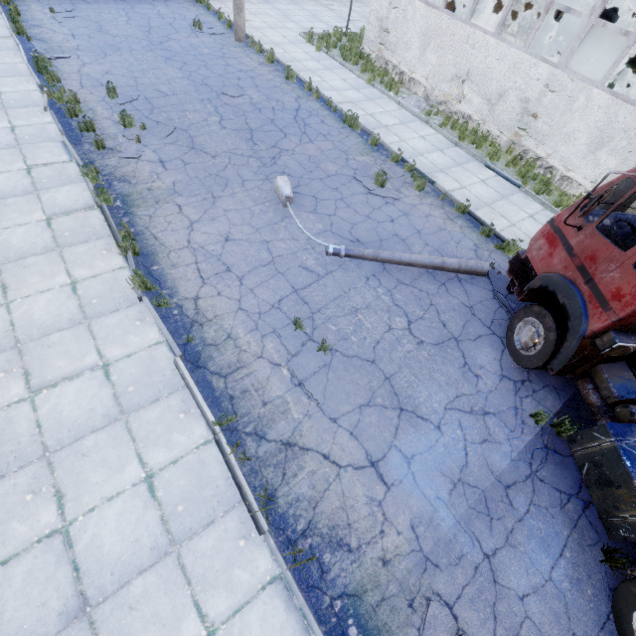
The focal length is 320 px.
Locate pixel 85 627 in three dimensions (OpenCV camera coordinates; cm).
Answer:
(-261, 348, 358)

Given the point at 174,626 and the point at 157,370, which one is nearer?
the point at 174,626

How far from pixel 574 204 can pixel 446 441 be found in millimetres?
4611

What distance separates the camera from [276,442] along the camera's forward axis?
502 centimetres

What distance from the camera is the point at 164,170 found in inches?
330

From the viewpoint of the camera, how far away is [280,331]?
6141 mm

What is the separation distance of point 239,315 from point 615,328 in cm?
619

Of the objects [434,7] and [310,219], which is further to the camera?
[434,7]

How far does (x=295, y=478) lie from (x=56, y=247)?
6482 mm

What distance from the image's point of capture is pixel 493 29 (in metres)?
19.6

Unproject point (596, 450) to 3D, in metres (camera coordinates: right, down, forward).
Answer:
(4.00, 1.90, 4.56)

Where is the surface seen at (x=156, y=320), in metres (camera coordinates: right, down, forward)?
(-2.91, 0.04, 5.72)

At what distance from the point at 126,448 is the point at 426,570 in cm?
458

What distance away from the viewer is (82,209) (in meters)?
7.11

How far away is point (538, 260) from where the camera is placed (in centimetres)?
608

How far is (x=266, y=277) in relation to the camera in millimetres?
6891

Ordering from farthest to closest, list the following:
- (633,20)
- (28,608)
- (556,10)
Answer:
(556,10) → (633,20) → (28,608)

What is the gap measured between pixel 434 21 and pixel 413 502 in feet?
55.3

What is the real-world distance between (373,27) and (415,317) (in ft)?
51.6

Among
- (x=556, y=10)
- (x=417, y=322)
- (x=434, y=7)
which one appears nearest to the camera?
(x=417, y=322)

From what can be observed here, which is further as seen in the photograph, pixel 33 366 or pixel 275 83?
pixel 275 83

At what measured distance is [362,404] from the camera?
221 inches

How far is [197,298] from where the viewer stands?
6.30 meters
